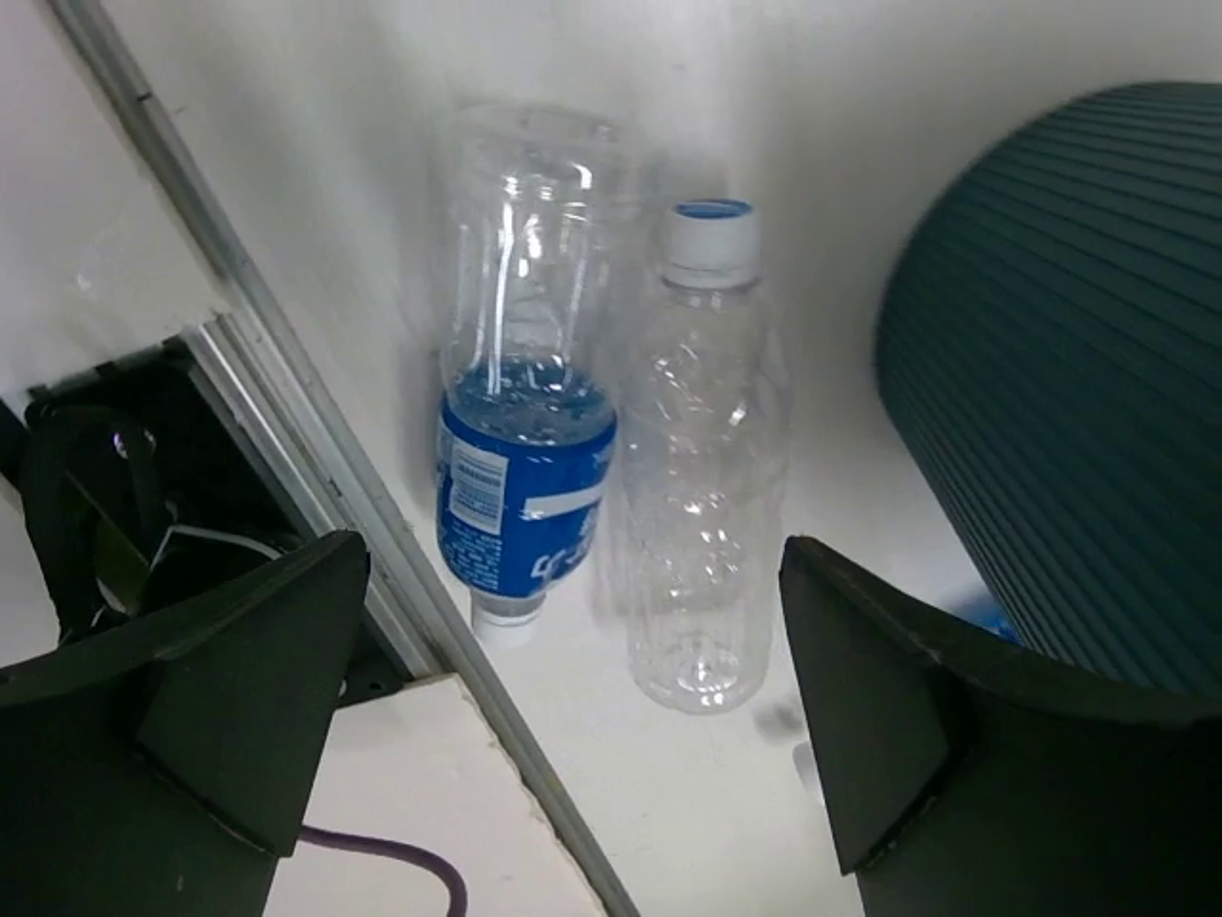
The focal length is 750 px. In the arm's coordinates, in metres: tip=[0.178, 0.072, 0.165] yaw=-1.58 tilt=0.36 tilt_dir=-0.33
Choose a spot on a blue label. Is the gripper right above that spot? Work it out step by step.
Blue label: at (516, 501)
Where the gripper would land: (536, 298)
Error right in the picture ~ -0.012 m
Error up in the picture ~ -0.051 m
Picture right, in the arm's axes = (cos(yaw), sin(yaw)) = (cos(-1.58), sin(-1.58)) = (-0.009, -1.000)
Picture up, in the arm's axes = (-sin(yaw), cos(yaw)) = (1.000, -0.009)
Move = error right * picture right + error up * picture up = -0.012 * (-0.009, -1.000) + (-0.051) * (1.000, -0.009) = (-0.051, 0.012) m
New position = tip + move = (0.178, 0.072) + (-0.051, 0.012) = (0.127, 0.084) m
Distance to move = sqrt((-0.051)**2 + 0.012**2) = 0.052 m
Lined up (within 0.02 m)? 0.052 >= 0.02, so no
